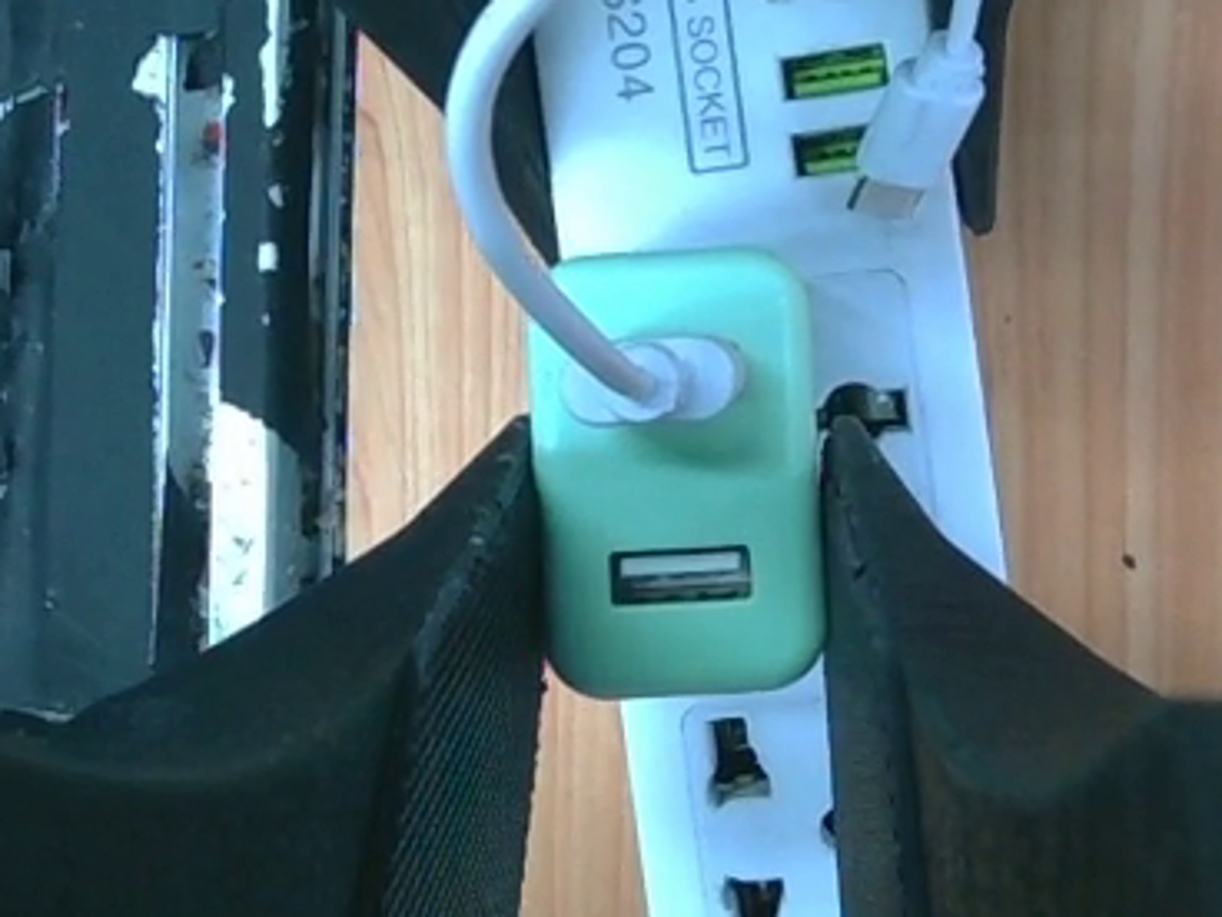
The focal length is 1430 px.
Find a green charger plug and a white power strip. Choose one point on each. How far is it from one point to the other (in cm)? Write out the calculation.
Green charger plug: pixel (685, 612), depth ≈ 12.5 cm
White power strip: pixel (755, 14), depth ≈ 17.2 cm
Gap in the image plane ≈ 6.1 cm
Depth gap = 17.2 − 12.5 = 4.7 cm
Straight-line distance = √(gap in the image plane² + depth gap²) = √(6.1² + 4.7²) = 7.7 cm
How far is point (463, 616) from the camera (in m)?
0.096
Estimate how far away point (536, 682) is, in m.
0.112
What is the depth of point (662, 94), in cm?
17.3
